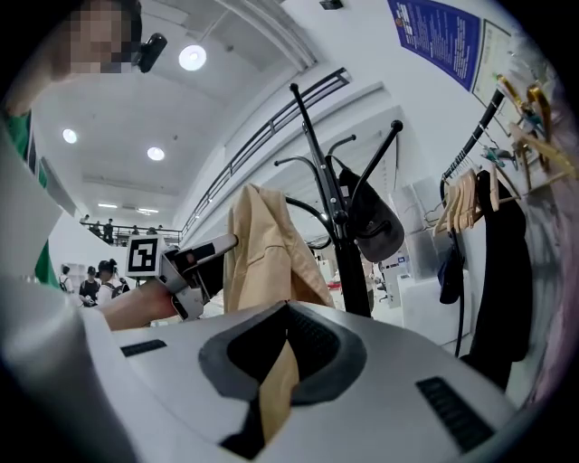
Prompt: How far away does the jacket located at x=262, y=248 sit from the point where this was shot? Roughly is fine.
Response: 8 in.

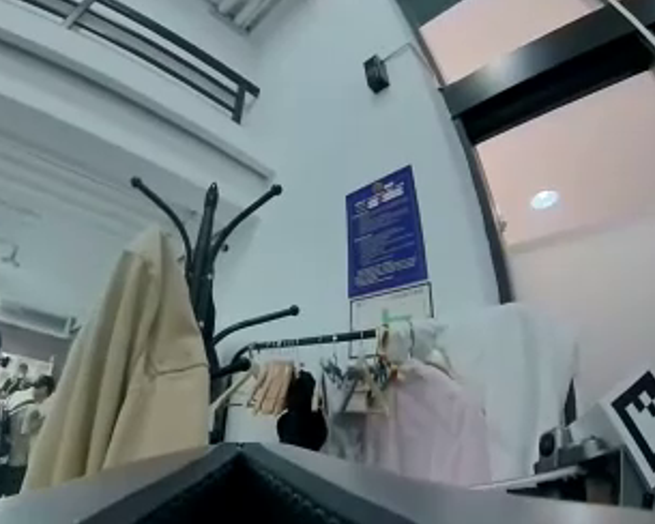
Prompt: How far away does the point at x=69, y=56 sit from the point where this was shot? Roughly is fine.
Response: 40 in.

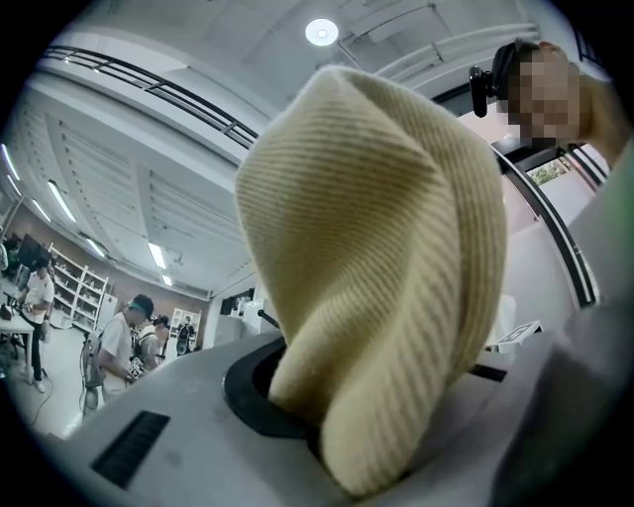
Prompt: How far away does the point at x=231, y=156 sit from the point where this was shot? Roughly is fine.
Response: 40 in.

